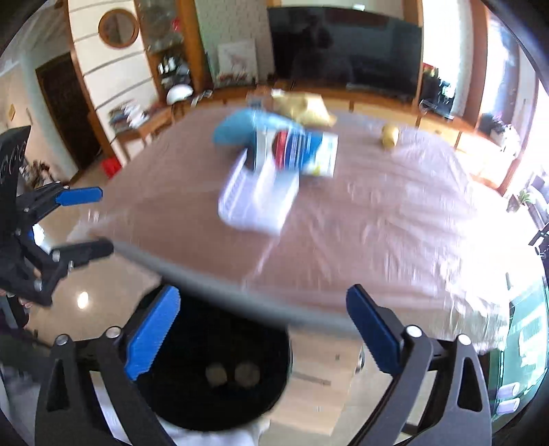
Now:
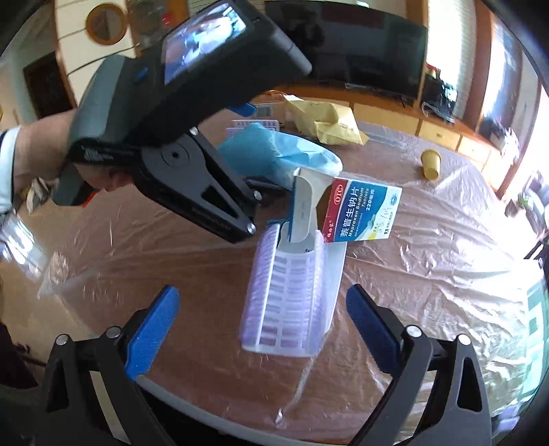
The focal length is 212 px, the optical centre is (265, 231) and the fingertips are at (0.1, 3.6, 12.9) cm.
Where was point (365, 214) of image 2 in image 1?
[306, 153]
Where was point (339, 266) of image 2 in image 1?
[291, 187]
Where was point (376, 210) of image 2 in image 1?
[315, 151]
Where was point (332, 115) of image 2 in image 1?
[304, 102]
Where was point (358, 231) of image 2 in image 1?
[302, 165]
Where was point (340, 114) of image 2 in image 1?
[310, 101]
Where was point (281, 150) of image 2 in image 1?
[256, 120]
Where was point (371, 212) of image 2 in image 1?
[311, 152]
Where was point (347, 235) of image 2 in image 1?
[294, 168]
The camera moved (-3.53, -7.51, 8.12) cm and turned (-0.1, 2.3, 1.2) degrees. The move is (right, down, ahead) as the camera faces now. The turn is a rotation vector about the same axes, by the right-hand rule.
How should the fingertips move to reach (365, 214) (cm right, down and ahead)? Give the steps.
Same point in image 1: (306, 153)
Lens distortion: small
With the camera's turn undone = (306, 153) rotated by (0.1, -2.3, -1.2) degrees = (296, 152)
Disparity in x = 296 - 365 = -69 px
Pixels from centre = 296 - 265 = 31 px
Depth = (focal length * move right - pixels from centre * move ahead) / disparity = (212 * (-3.53) - 31 * 8.12) / (-69) = (-748.36 - 251.72) / (-69) = -1000.08 / (-69) = 14.5 cm
Right of the camera: about 7.5 cm
Down from the camera: about -1.3 cm
From the fingertips = (right, down, depth) - fingertips = (7.5, -1.3, 14.5) - (0.1, 3.6, 12.9) = (7.4, -4.9, 1.6) cm
Would the fingertips close on that exact spot? no
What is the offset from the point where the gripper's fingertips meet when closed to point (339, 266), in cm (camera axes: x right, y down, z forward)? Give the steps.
Same point in image 1: (291, 187)
Lens distortion: small
With the camera's turn undone = (291, 187) rotated by (0.1, -2.3, -1.2) degrees = (281, 186)
Disparity in y = 186 - 266 = -80 px
Pixels from centre = 186 - 231 = -45 px
Depth = (focal length * move down - pixels from centre * move ahead) / disparity = (212 * (-7.51) - (-45) * 8.12) / (-80) = (-1592.12 - (-365.4)) / (-80) = -1226.72 / (-80) = 15.3 cm
Right of the camera: about 5.7 cm
Down from the camera: about 2.7 cm
From the fingertips = (right, down, depth) - fingertips = (5.7, 2.7, 15.3) - (0.1, 3.6, 12.9) = (5.6, -0.9, 2.4) cm
Would the fingertips close on that exact spot? no
